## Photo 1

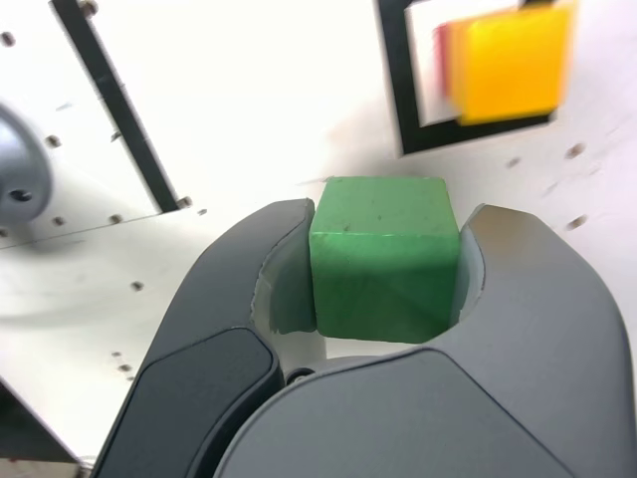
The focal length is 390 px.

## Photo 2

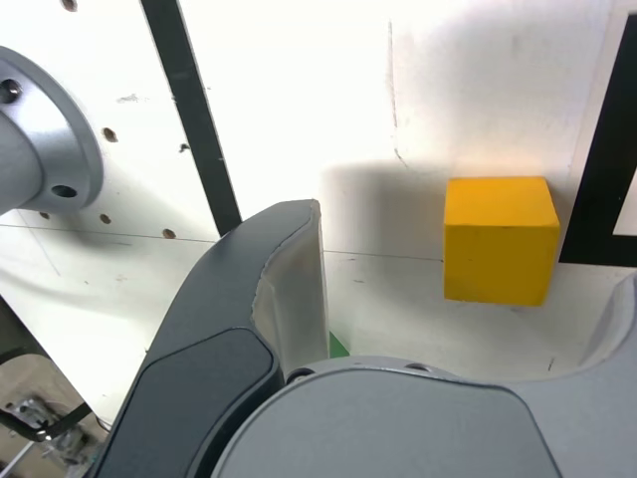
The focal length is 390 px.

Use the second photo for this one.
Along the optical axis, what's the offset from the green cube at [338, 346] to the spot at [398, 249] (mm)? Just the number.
-59
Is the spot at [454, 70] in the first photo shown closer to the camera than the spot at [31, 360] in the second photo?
Yes.
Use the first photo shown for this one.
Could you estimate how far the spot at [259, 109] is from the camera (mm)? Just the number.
259
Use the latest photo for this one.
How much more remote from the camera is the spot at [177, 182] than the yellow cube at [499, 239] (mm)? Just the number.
87
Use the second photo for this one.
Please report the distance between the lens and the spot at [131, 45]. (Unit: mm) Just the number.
189
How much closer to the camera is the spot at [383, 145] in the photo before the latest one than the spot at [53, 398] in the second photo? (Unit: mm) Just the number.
2450
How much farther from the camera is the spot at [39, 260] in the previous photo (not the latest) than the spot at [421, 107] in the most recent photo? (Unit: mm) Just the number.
176
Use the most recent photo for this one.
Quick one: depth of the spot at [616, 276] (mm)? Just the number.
185
